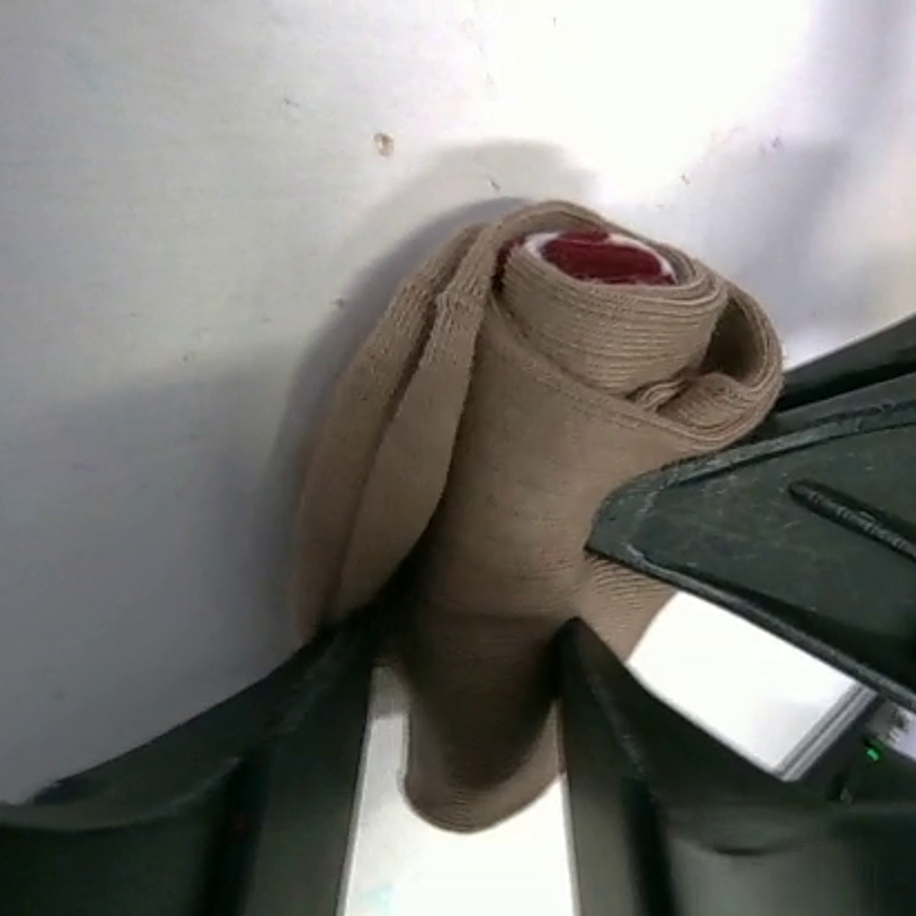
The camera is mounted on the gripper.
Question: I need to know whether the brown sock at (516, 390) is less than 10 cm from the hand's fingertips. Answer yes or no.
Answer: Yes.

